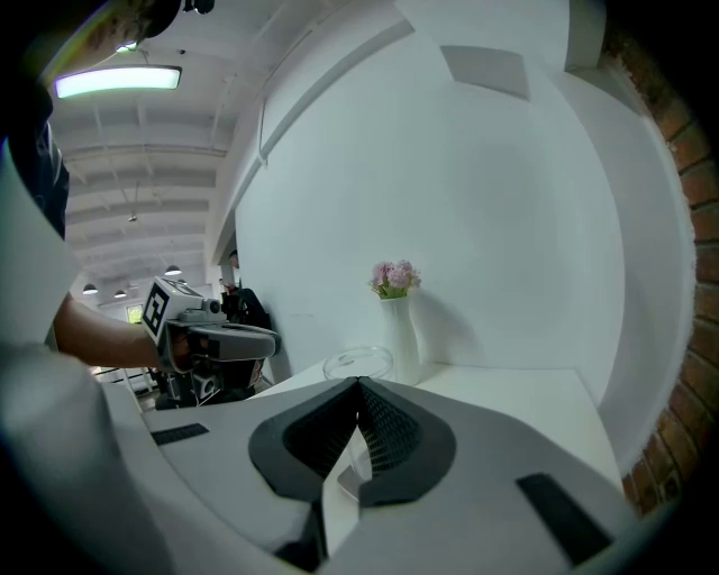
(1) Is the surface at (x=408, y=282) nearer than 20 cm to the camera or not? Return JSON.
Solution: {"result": false}
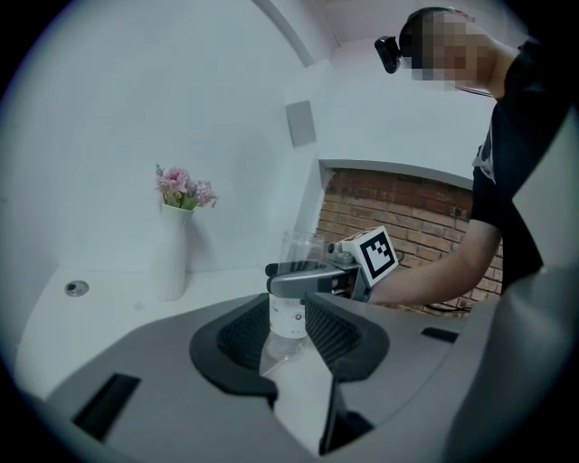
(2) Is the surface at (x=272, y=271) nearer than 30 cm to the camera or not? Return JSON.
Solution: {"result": true}
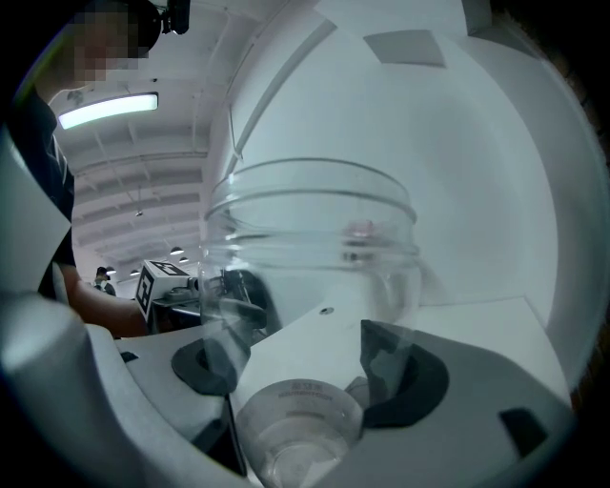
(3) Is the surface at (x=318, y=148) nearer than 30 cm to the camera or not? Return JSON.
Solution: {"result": false}
